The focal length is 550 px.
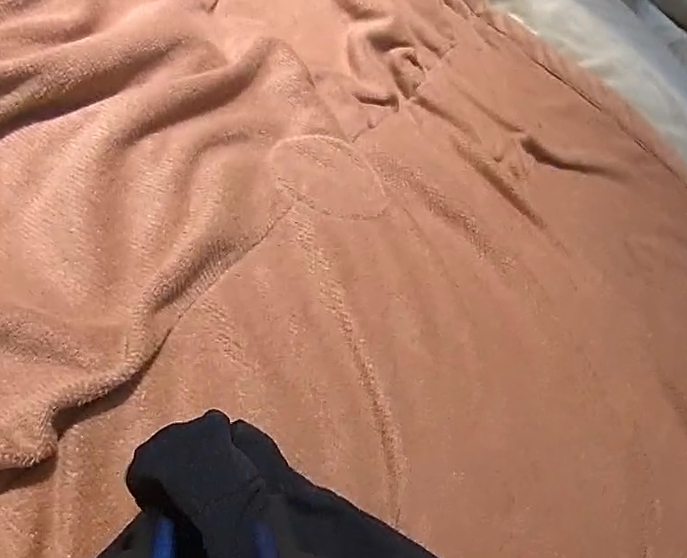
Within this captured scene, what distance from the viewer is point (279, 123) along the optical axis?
0.23 m

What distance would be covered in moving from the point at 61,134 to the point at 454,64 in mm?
304

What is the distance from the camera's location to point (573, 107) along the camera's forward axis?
46.1 cm

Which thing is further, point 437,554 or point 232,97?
point 232,97

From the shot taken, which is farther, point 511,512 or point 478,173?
point 478,173

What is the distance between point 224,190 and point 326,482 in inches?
4.20

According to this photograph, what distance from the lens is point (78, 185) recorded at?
0.17 m

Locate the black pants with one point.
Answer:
[203, 465]

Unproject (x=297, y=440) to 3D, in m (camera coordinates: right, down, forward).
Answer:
(-0.013, 0.047, 0.154)

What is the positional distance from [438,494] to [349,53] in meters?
0.24

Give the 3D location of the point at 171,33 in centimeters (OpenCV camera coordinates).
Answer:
(-6.8, -11.0, 21.3)

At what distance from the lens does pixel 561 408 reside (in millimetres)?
211

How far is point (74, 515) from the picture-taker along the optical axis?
0.380 feet

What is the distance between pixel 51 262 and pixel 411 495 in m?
0.13

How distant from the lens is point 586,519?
186 millimetres

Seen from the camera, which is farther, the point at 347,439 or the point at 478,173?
the point at 478,173

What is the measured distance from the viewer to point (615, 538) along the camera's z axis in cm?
18.7

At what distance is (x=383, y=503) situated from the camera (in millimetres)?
153
